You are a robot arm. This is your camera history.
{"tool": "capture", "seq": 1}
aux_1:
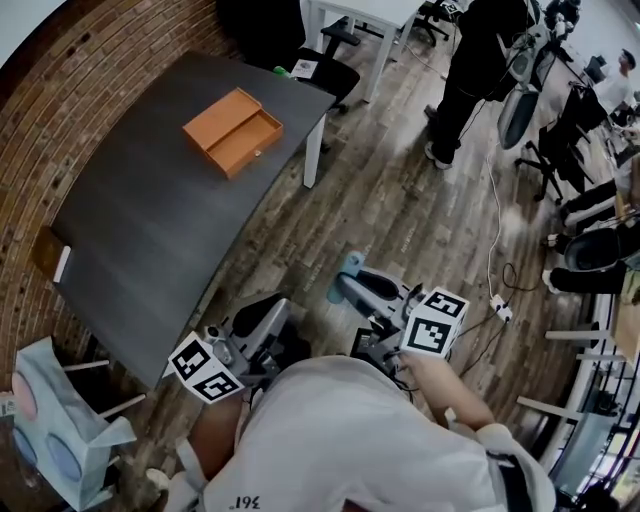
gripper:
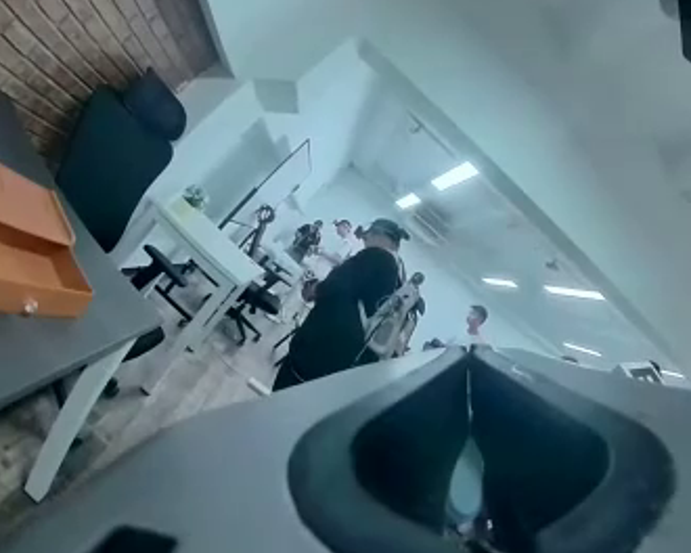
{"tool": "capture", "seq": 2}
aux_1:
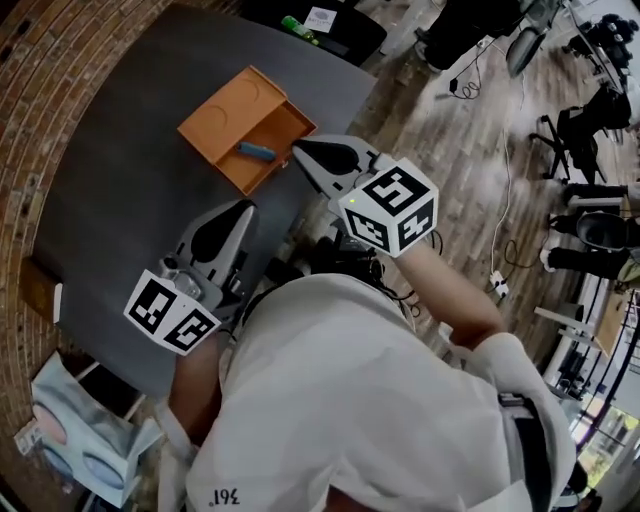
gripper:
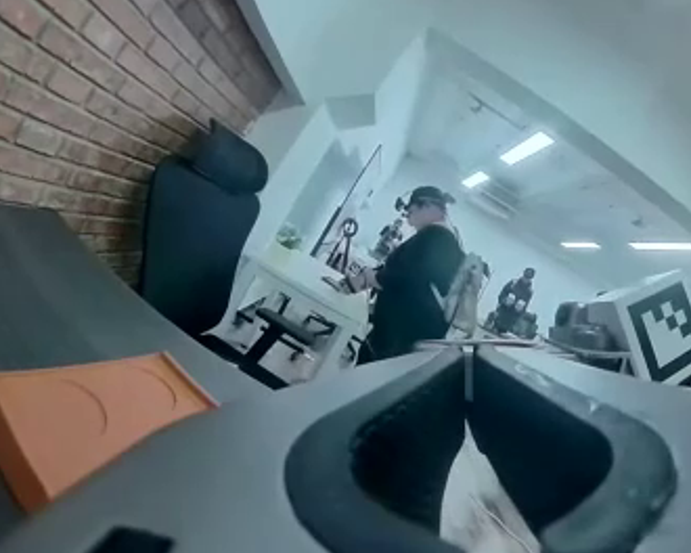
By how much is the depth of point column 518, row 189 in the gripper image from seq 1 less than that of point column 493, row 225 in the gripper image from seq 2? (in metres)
2.80m
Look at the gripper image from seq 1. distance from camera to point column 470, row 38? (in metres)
Around 1.47m
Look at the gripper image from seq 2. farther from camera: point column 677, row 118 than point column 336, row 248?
No
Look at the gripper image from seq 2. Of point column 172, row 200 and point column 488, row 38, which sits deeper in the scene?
Point column 488, row 38
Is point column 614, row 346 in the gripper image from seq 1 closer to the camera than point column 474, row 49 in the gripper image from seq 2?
No
